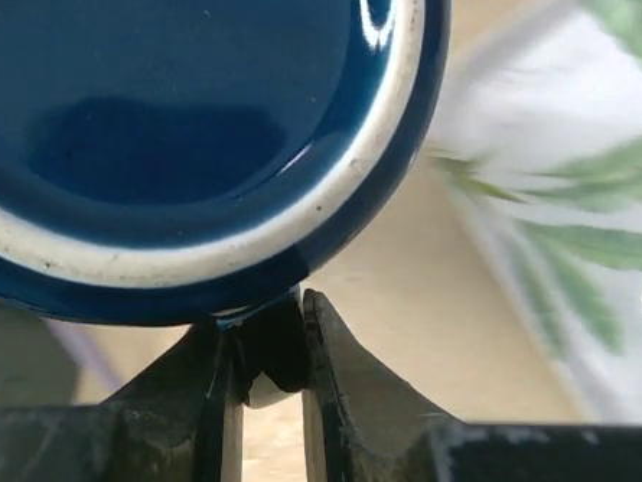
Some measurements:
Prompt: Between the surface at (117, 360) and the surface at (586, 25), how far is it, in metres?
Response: About 0.34 m

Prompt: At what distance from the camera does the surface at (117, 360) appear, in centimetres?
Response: About 42 cm

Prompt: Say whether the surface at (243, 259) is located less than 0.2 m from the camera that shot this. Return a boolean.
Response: True

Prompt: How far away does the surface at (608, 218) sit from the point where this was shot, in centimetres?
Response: About 28 cm

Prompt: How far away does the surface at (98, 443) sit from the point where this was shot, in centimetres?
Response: About 3 cm

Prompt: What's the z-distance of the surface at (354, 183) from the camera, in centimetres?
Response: About 11 cm

